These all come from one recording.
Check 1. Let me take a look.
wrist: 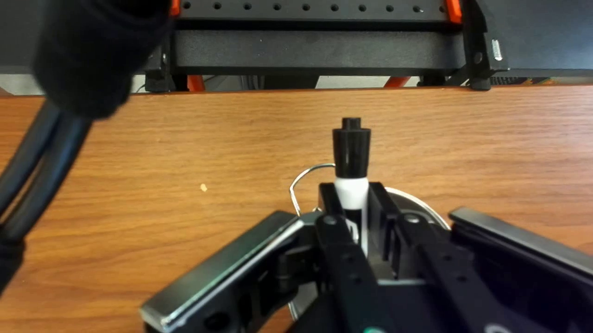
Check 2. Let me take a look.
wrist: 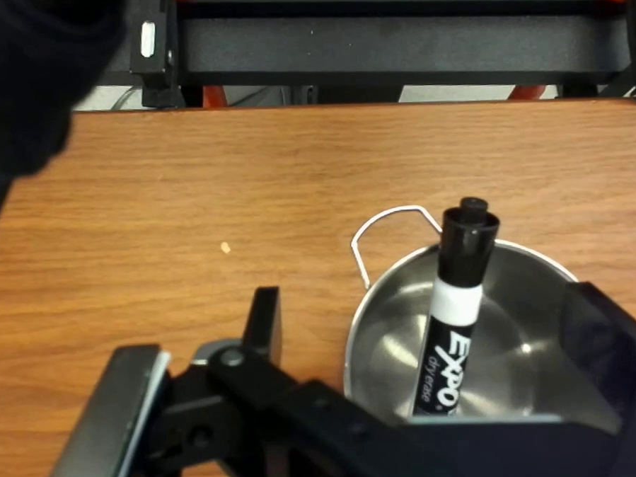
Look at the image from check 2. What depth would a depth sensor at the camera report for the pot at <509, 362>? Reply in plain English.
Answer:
It's roughly 22.5 cm from the lens.
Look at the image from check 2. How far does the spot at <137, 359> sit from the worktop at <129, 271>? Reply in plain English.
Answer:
Somewhere around 14.6 cm.
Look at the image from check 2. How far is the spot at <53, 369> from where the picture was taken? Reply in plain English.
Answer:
Around 23.3 cm.
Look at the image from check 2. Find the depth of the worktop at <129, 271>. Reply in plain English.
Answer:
The camera is 24.3 cm from the worktop at <129, 271>.
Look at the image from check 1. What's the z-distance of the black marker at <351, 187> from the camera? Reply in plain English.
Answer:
About 15.7 cm from the camera.
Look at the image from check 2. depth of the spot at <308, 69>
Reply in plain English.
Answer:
Its depth is about 29.3 cm.
